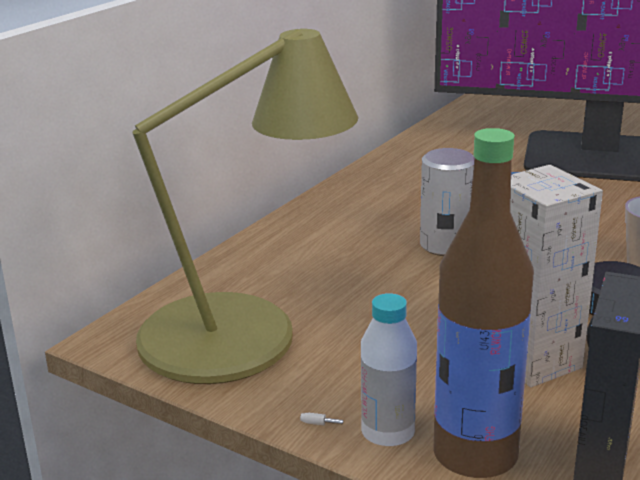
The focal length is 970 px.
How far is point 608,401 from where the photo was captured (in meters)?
0.767

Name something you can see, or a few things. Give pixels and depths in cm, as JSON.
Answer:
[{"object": "box", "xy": [559, 265], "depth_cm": 91.2}, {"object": "bottle", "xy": [388, 373], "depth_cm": 85.1}]

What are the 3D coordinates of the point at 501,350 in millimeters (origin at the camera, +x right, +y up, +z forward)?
(147, -89, 787)

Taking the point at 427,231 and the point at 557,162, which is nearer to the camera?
the point at 427,231

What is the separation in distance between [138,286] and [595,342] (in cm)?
62.6

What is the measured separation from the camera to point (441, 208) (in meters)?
1.185

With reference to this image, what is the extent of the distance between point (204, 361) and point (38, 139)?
11.34 inches

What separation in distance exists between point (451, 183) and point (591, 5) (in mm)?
421

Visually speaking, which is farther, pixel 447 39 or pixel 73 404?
pixel 447 39

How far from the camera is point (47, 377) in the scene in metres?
1.103

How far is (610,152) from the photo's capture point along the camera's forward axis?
1489 millimetres

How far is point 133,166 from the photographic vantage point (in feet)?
3.746

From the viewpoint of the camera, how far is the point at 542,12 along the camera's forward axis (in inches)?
55.79

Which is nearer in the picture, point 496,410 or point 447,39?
point 496,410

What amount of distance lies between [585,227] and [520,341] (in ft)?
0.561

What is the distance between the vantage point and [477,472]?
0.842 m

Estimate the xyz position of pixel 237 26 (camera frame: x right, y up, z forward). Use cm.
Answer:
(-10.5, 27.3, 124.4)

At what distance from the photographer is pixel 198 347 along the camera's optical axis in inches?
39.72
